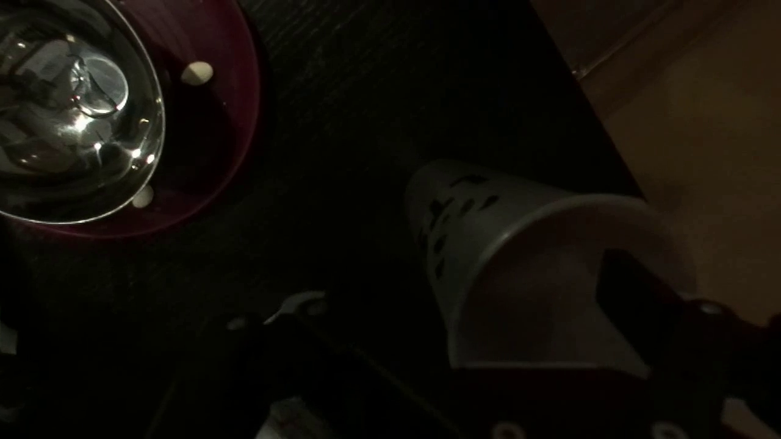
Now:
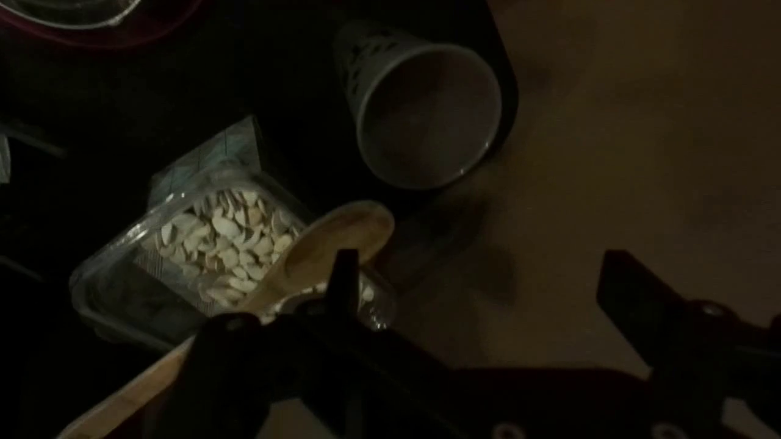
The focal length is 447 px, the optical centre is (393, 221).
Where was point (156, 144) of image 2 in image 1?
[195, 339]
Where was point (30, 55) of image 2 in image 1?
[52, 253]
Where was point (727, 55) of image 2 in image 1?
out of view
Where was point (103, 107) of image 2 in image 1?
[132, 302]
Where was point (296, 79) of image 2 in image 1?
[363, 243]
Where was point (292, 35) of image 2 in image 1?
[355, 192]
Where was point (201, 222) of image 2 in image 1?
out of view
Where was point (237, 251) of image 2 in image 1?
out of view
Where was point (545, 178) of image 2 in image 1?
hidden
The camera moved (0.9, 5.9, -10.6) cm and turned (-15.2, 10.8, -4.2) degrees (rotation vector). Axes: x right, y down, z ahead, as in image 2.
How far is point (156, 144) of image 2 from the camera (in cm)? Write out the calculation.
In image 1: (195, 339)
Lens distortion: small
With the camera's turn undone = (195, 339) rotated by (15.2, -10.8, 4.2) degrees = (87, 205)
Disparity in x = 87 - 156 = -69 px
Pixels from centre = 87 - 393 = -306 px
Depth = (focal length * move right - pixels from centre * move ahead) / disparity = (447 * 0.9 - (-306) * (-10.6)) / (-69) = (402.3 - 3243.6) / (-69) = -2841.3 / (-69) = 41.2 cm
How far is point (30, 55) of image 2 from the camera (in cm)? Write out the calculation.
In image 1: (52, 253)
Lens distortion: small
With the camera's turn undone = (52, 253) rotated by (15.2, -10.8, 4.2) degrees = (-116, 93)
Disparity in x = -116 - 30 = -146 px
Pixels from centre = -116 - 393 = -509 px
Depth = (focal length * move right - pixels from centre * move ahead) / disparity = (447 * 0.9 - (-509) * (-10.6)) / (-146) = (402.3 - 5395.4) / (-146) = -4993.1 / (-146) = 34.2 cm
